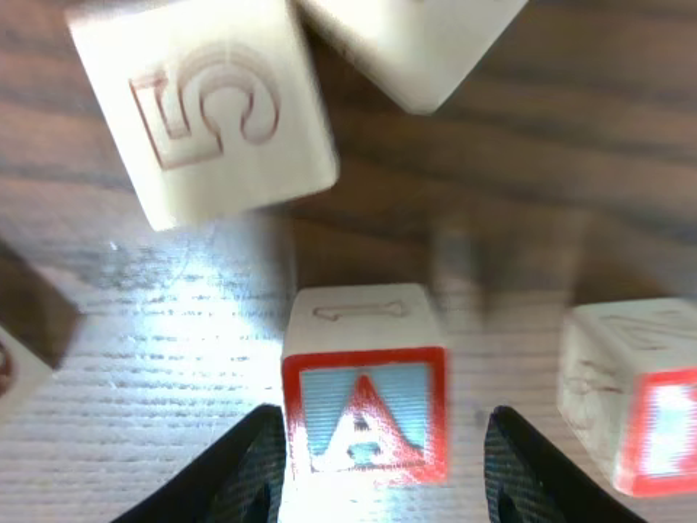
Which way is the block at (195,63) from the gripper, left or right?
Pretty sure it's left.
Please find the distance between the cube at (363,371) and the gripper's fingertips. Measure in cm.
It's 2.0 cm.
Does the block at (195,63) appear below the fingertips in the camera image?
No.
